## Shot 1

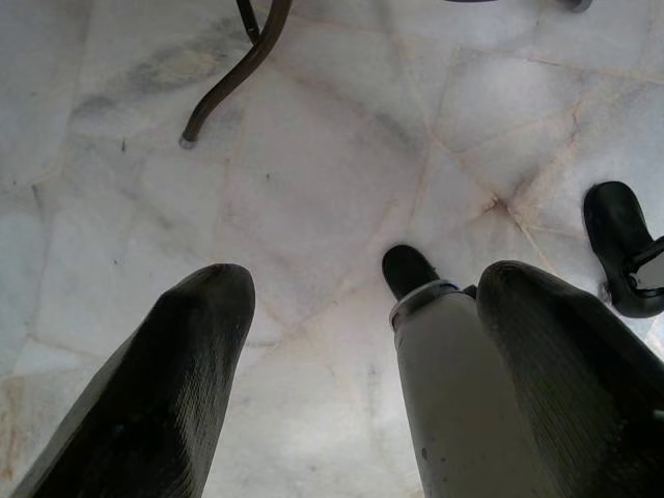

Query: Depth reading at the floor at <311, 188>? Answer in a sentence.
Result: The picture puts the floor at <311, 188> at a depth of 65.9 centimetres.
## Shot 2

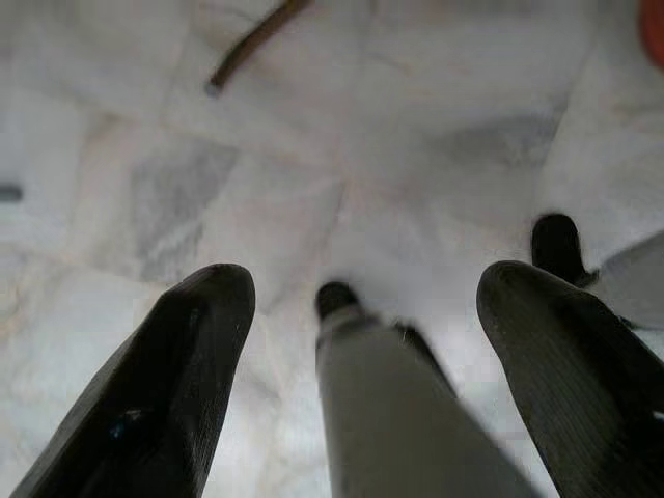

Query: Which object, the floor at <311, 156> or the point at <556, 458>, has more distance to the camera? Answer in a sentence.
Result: Seen from the camera, of the floor at <311, 156> and the point at <556, 458> the further one is the floor at <311, 156>.
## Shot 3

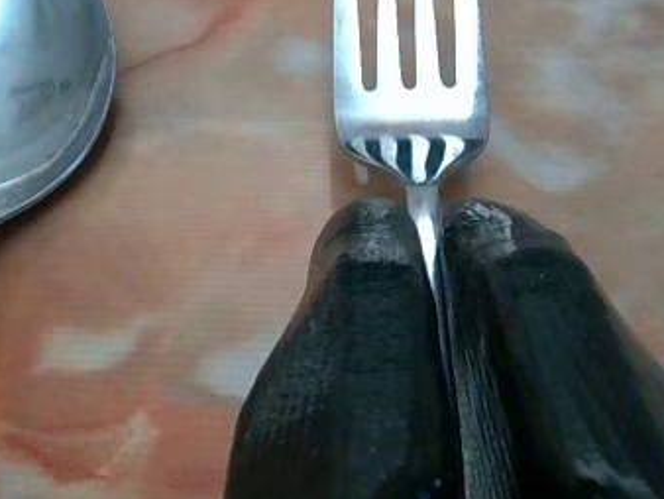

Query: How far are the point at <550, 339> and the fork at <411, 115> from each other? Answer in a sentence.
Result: Measured point to point, the point at <550, 339> and the fork at <411, 115> are 7.1 centimetres apart.
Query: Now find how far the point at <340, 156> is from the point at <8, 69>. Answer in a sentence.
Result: Going straight from the point at <8, 69> to the point at <340, 156> covers 5.5 centimetres.
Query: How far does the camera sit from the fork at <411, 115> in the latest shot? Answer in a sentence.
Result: Along the camera's viewing axis, the fork at <411, 115> in the latest shot is 13.7 centimetres out.
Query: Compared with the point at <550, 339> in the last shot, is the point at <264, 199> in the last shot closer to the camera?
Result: No
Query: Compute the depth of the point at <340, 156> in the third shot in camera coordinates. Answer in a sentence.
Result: The point at <340, 156> in the third shot sits 13.2 centimetres from the camera.
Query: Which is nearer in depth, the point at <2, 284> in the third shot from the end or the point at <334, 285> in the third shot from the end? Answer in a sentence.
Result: Of the point at <2, 284> in the third shot from the end and the point at <334, 285> in the third shot from the end, nearest the camera position is the point at <334, 285> in the third shot from the end.
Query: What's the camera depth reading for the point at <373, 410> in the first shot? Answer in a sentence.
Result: The distance from the camera to the point at <373, 410> in the first shot is 66.0 centimetres.
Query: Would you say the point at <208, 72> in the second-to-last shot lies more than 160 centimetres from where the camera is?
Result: No
